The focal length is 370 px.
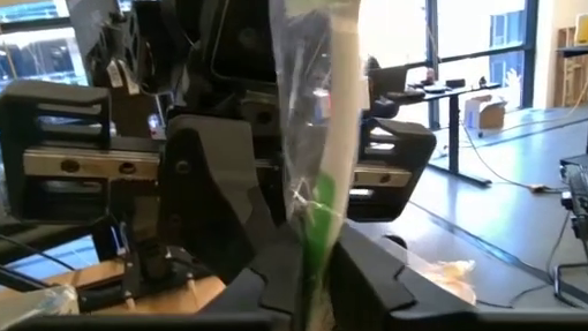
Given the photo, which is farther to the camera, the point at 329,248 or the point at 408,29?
the point at 408,29

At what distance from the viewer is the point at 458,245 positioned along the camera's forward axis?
2.233m

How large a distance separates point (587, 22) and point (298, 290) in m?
3.371

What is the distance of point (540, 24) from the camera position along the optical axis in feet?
14.779

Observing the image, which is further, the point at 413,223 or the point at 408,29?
the point at 408,29

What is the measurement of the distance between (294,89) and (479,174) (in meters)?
3.447

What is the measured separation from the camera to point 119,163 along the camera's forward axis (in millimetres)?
142

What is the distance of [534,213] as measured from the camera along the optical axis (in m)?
2.468

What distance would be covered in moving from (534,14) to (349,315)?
560.2 centimetres

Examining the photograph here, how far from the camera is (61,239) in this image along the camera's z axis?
842mm

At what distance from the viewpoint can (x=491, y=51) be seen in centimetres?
451.0

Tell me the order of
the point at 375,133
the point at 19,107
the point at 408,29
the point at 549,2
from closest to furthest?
1. the point at 19,107
2. the point at 375,133
3. the point at 408,29
4. the point at 549,2

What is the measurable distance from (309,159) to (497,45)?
17.243 feet

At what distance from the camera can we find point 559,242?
83.54 inches

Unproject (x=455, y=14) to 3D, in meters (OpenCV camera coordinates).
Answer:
(1.815, -1.696, 4.231)

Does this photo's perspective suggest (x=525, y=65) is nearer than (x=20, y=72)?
No

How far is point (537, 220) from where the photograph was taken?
2.368 m

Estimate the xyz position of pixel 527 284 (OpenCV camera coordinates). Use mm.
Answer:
(1131, 576, 1824)

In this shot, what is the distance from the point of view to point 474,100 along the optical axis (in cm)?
423.1

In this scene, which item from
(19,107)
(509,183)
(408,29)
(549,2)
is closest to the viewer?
(19,107)

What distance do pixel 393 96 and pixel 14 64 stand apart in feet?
10.008

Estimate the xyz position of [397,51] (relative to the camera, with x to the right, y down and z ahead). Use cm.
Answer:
(107.6, -119.4, 393.9)

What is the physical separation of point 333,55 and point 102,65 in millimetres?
438
